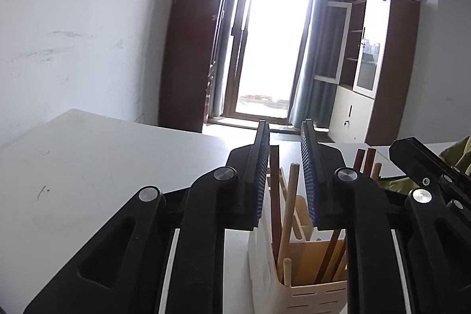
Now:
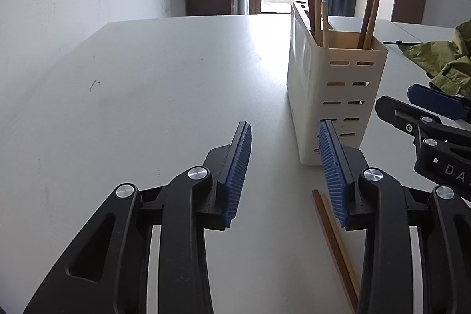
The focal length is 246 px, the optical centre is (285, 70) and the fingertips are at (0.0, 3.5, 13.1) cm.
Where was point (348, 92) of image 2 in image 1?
[312, 309]
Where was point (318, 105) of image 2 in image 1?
out of view
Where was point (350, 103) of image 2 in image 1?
out of view
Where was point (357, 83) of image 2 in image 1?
[323, 303]
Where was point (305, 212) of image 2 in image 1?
out of view
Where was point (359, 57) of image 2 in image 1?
[326, 287]
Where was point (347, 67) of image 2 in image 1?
[311, 296]
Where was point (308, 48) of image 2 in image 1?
[269, 272]
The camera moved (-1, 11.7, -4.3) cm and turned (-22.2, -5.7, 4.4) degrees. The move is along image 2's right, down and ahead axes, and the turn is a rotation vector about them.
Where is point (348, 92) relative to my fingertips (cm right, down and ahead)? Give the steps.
Same point in image 1: (312, 309)
Lens distortion: too large to triangulate
Depth ≈ 24.3 cm
Right of the camera ≈ 6.4 cm
Down from the camera ≈ 2.3 cm
Offset = (right, down, depth) - fingertips = (6.4, 2.3, 24.3) - (0.0, 3.5, 13.1) = (6.4, -1.2, 11.2) cm
Between the fingers? no
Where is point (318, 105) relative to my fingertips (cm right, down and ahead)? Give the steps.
Same point in image 1: out of view, so can't triangulate
Depth ≈ 24.8 cm
Right of the camera = (x - centre x) * depth / focal length = (318 - 285) * 24.8 / 246 = 3.3 cm
Down from the camera = (y - centre y) * depth / focal length = (105 - 70) * 24.8 / 246 = 3.5 cm
Offset = (right, down, depth) - fingertips = (3.3, 3.5, 24.8) - (0.0, 3.5, 13.1) = (3.3, 0.0, 11.7) cm
Between the fingers? no
